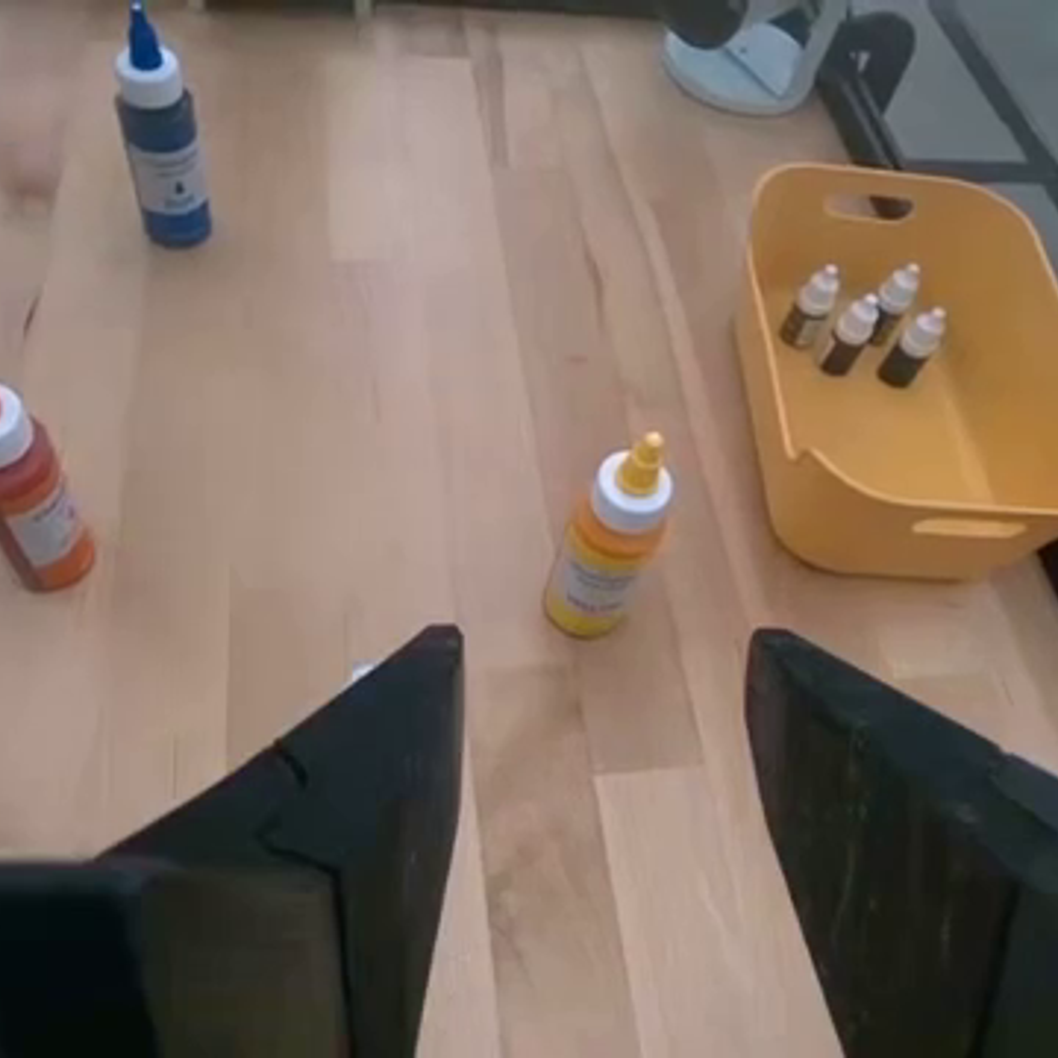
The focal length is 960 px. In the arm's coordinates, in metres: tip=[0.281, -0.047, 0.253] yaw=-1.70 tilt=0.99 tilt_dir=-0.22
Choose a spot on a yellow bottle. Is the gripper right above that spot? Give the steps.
Yellow bottle: at (606, 551)
Where the gripper would land: (447, 1023)
Offset right in the image ~ 0.047 m
Offset up in the image ~ 0.146 m
Image right, in the arm's axes = (cos(yaw), sin(yaw)) = (cos(-1.70), sin(-1.70)) = (-0.129, -0.992)
Image up, in the arm's axes = (-sin(yaw), cos(yaw)) = (0.992, -0.129)
Move = offset right * image right + offset up * image up = 0.047 * (-0.129, -0.992) + 0.146 * (0.992, -0.129) = (0.139, -0.065) m
Target = tip + move = (0.281, -0.047) + (0.139, -0.065) = (0.420, -0.112) m
Distance to move = sqrt(0.139**2 + (-0.065)**2) = 0.153 m
Lined up (within 0.02 m)? 0.153 >= 0.02, so no
